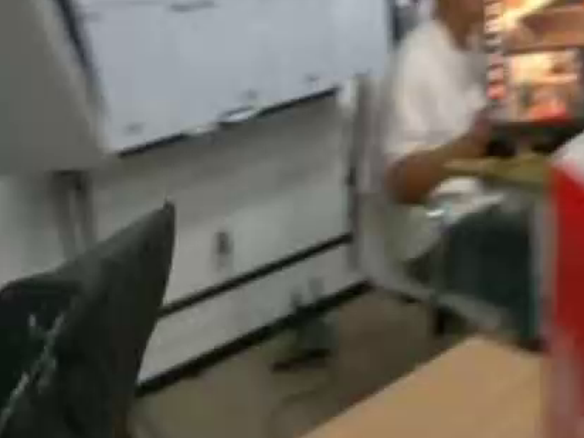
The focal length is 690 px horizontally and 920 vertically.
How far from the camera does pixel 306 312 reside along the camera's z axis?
3.417m

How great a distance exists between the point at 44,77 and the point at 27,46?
0.196ft

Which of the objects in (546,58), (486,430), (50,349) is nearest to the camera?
(50,349)

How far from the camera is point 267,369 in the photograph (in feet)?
10.124

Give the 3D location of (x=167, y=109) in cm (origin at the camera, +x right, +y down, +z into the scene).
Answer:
(-47.9, -32.5, 285.3)

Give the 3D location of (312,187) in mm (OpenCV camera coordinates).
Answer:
(116, -115, 3446)

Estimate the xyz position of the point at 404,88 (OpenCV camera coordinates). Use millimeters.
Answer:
(359, -306, 2142)

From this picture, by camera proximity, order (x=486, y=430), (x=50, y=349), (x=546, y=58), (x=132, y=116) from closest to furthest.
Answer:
1. (x=50, y=349)
2. (x=486, y=430)
3. (x=546, y=58)
4. (x=132, y=116)

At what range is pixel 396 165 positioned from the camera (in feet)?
6.701

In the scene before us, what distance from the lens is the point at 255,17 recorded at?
3.067 meters

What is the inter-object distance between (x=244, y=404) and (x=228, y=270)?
573 millimetres

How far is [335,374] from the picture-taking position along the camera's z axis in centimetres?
291.1

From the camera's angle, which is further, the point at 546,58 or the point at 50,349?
the point at 546,58

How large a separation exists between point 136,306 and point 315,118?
3.309 meters

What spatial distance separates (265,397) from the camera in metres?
2.879

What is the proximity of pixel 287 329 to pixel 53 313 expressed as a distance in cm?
331.1

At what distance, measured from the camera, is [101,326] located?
105 millimetres

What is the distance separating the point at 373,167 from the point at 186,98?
998mm

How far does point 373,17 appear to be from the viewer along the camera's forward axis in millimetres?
3459

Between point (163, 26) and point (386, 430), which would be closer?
point (386, 430)

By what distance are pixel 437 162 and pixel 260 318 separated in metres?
1.578

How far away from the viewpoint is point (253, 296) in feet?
10.807

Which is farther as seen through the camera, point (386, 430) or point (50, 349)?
point (386, 430)
